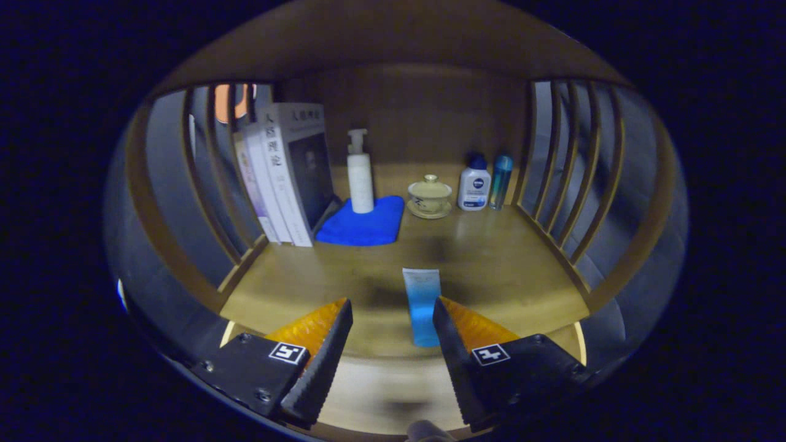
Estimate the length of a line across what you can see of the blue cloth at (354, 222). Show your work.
Real size ≈ 13.6 cm
Edge pixels: (323, 225), (401, 219)
Size in pixels = √((401 − 323)² + (225 − 219)²) = 78 px
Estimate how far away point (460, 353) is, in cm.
7.2
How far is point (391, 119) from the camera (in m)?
0.318
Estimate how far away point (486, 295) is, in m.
0.207
